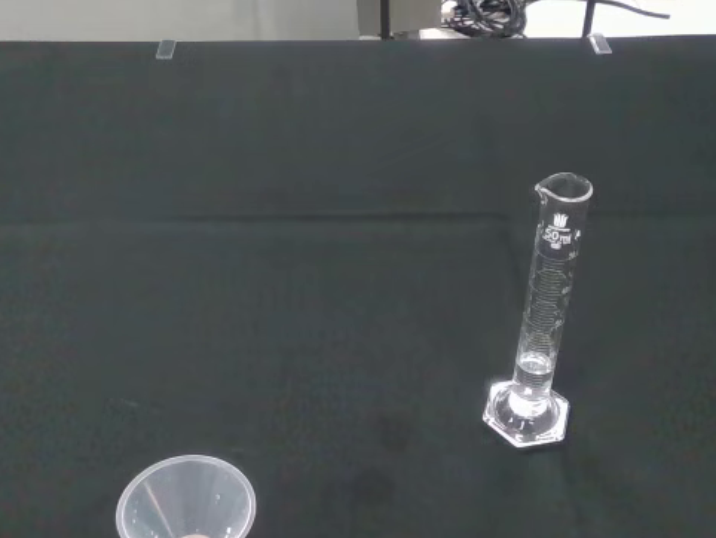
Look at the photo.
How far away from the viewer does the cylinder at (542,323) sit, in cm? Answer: 56.9 centimeters
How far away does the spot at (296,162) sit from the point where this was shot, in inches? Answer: 34.2 inches
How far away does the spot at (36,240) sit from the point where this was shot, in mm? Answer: 782 millimeters
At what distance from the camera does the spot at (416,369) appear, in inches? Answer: 26.4 inches
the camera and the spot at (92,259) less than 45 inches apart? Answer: yes
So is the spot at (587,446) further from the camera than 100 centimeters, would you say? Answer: no
